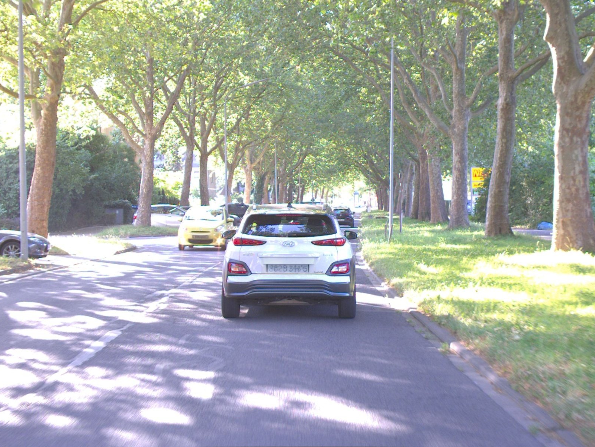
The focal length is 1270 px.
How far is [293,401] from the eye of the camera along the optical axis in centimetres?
990

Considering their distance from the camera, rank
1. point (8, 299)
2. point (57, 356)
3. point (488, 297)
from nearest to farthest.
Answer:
1. point (57, 356)
2. point (488, 297)
3. point (8, 299)

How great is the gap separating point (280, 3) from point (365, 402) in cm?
4359

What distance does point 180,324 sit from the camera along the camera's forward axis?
16418 millimetres

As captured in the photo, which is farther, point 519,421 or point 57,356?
point 57,356

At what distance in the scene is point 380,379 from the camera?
1132 centimetres

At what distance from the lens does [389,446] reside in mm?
8028

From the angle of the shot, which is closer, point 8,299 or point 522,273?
point 8,299

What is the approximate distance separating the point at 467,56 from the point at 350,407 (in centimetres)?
4715

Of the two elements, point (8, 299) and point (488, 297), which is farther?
point (8, 299)

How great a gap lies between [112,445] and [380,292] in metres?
14.3

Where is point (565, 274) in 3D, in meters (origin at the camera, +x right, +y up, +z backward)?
(4.71, -0.88, -22.36)

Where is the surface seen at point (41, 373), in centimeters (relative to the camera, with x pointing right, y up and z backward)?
(-233, -135, -1160)

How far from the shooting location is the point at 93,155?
249 ft

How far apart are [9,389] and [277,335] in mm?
4977

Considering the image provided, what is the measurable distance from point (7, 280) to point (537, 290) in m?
11.4

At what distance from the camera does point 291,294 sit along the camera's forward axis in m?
16.1

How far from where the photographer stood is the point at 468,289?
1943cm

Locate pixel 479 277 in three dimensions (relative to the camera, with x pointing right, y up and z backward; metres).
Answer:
(3.24, -0.96, -22.60)

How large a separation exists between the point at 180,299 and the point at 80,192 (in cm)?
5061

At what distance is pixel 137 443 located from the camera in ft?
26.9

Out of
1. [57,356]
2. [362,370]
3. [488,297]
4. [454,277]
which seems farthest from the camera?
[454,277]

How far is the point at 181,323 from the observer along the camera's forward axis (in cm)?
1642
